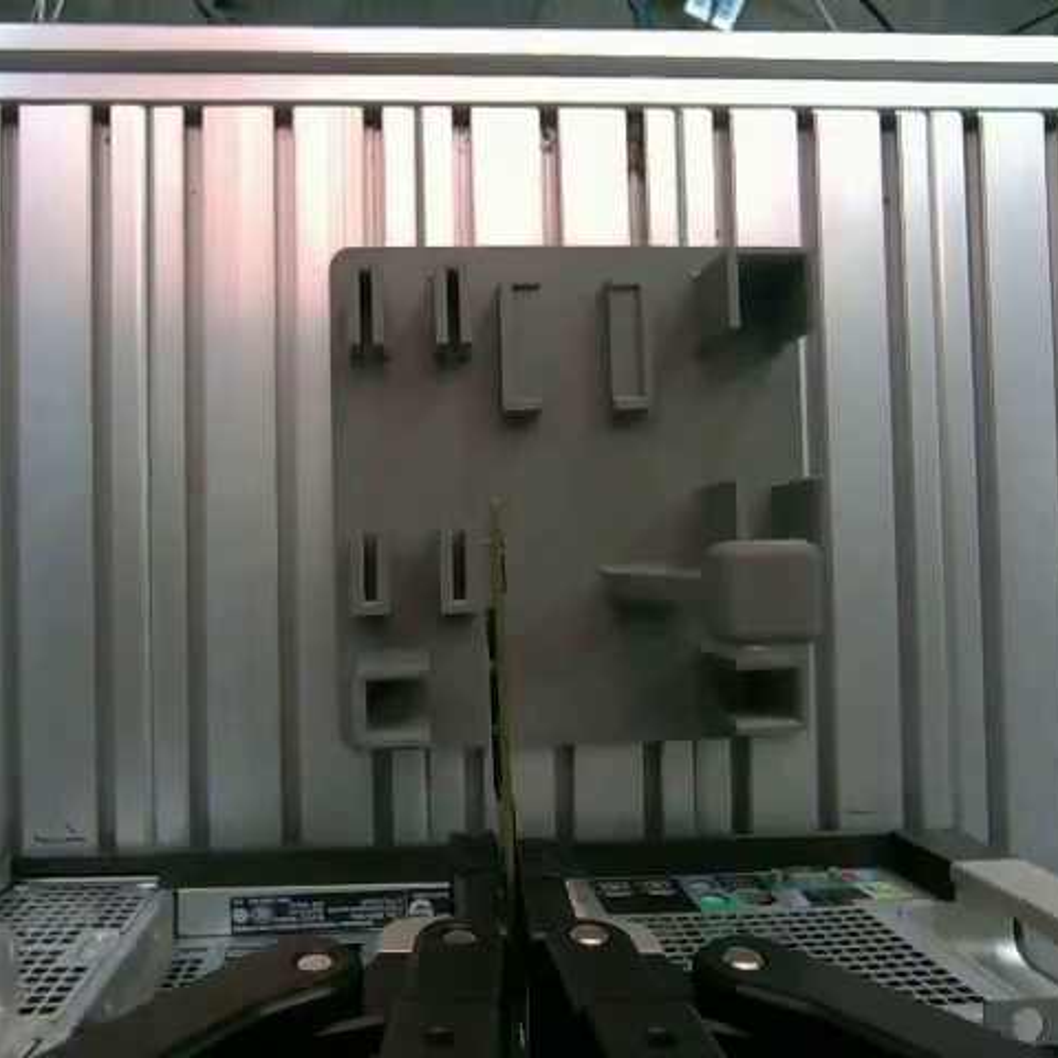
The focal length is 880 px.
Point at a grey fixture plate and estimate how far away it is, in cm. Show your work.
Location: (558, 384)
Edges: (568, 249), (574, 741)
Apparent size = √((574 − 568)² + (741 − 249)²) = 492 px
Physical size ≈ 21.4 cm
Depth = focal length × physical size ÷ apparent size = 880 × 21.4 ÷ 492 = 38.3 cm
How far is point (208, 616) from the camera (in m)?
0.376
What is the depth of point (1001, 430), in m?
0.396
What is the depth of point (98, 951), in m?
0.296
